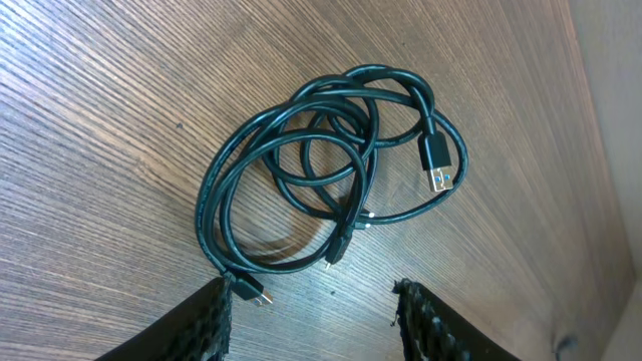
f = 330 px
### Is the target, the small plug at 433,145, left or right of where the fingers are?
right

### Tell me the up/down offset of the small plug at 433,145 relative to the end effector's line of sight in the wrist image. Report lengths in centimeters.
up: 1.3 cm

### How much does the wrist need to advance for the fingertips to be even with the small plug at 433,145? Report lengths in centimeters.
approximately 9.4 cm

